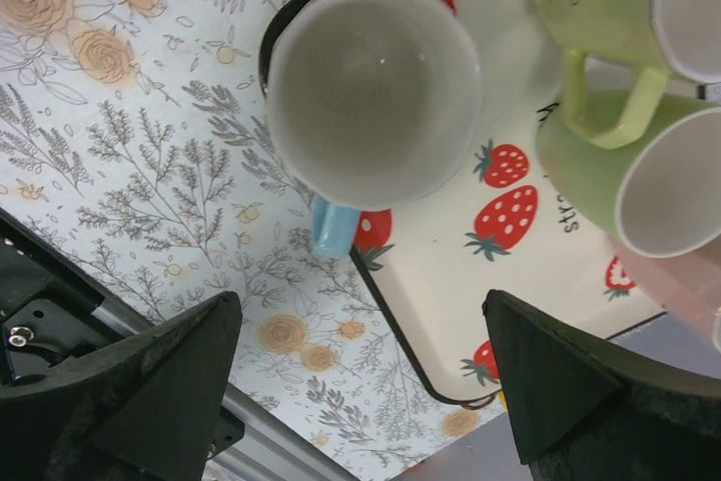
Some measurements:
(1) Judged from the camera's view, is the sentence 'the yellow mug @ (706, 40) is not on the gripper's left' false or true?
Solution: true
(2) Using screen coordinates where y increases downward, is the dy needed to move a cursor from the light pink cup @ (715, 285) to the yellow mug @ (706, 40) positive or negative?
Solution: negative
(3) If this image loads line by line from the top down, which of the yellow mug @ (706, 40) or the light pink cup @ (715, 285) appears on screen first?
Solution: the yellow mug
